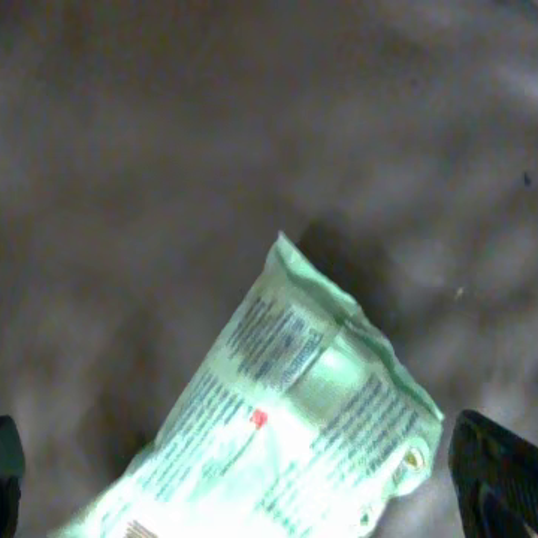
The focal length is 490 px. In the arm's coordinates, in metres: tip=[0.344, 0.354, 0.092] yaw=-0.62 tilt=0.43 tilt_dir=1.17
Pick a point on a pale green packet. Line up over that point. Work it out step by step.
Pale green packet: pixel (299, 404)
Spot straight below the gripper: (250, 384)
Offset right in the picture ≈ 0.014 m
Offset up in the picture ≈ -0.004 m
Picture right, in the arm's axes = (cos(yaw), sin(yaw)) = (cos(-0.62), sin(-0.62)) = (0.814, -0.581)
Picture up, in the arm's axes = (-sin(yaw), cos(yaw)) = (0.581, 0.814)
Move = offset right × picture right + offset up × picture up = 0.014 × (0.814, -0.581) + (-0.004) × (0.581, 0.814) = (0.009, -0.011) m
New position = tip + move = (0.344, 0.354) + (0.009, -0.011) = (0.353, 0.343) m
Length of the move = √(0.009² + (-0.011)²) = 0.014 m
Lined up before moving (within 0.02 m)? 0.014 < 0.02, so yes
